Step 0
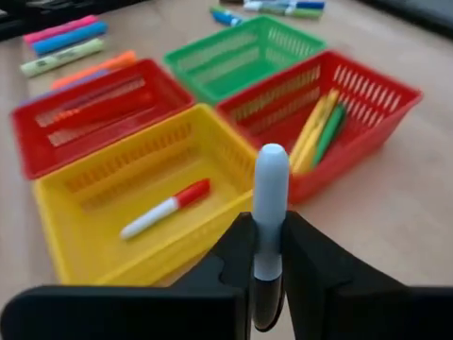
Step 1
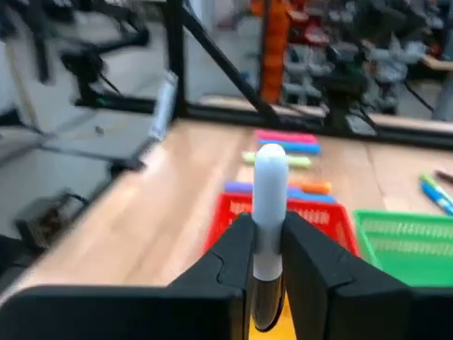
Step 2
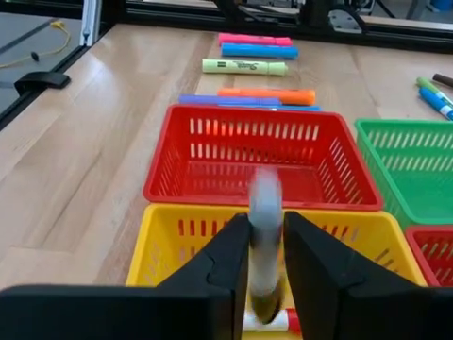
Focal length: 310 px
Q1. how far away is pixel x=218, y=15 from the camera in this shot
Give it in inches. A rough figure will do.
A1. 22

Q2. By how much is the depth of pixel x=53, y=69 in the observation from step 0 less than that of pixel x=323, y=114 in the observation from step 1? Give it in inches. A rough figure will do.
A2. 10

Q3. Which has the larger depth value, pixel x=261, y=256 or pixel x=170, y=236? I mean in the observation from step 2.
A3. pixel x=170, y=236

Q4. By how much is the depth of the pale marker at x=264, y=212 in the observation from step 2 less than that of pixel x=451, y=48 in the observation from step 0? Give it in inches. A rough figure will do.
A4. 12

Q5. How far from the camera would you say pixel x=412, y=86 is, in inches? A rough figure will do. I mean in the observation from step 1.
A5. 127

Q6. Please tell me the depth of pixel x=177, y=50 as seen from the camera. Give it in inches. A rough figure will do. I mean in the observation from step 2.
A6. 19

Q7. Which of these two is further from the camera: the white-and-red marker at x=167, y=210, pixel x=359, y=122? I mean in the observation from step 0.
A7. pixel x=359, y=122

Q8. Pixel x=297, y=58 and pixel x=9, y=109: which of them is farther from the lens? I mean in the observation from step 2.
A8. pixel x=297, y=58

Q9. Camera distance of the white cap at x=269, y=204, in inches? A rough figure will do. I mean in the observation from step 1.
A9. 4

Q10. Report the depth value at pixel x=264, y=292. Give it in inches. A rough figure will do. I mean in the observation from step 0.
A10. 4

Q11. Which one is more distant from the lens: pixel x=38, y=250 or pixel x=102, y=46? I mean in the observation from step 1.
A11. pixel x=102, y=46

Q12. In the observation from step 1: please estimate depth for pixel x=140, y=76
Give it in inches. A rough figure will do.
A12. 121

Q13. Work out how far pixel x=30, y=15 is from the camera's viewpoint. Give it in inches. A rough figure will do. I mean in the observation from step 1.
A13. 21

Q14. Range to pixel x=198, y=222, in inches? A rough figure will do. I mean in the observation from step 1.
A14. 16

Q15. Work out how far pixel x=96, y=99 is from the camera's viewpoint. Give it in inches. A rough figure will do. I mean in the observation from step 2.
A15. 15

